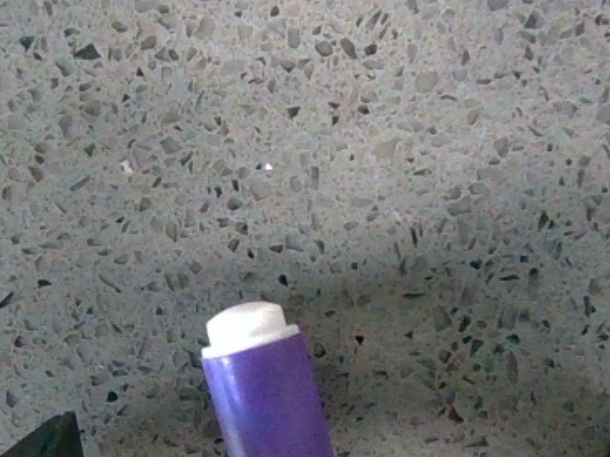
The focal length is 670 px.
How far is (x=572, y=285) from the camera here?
10.4 cm

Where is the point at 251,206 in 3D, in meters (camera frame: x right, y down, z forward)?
(-0.009, -0.003, 0.106)

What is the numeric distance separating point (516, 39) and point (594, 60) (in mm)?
13

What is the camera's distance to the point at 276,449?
0.089m

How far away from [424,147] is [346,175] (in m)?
0.013

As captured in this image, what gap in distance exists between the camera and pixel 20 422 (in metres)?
0.103

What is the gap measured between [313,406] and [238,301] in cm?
2.2

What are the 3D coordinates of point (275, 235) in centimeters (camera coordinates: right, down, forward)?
(-0.5, 0.1, 10.6)

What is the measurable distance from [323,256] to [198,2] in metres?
0.046

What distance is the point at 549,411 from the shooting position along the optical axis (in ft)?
0.333

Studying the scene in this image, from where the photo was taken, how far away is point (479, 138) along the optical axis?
10.7 cm

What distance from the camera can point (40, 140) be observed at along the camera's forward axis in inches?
4.28

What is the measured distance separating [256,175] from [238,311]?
2.4 cm

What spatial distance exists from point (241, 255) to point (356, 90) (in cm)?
3.2

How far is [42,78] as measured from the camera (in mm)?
110

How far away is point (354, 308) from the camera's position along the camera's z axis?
10.4 centimetres

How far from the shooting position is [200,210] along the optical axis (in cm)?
10.7

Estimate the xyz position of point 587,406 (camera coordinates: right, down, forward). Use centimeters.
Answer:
(4.4, 2.8, 10.2)
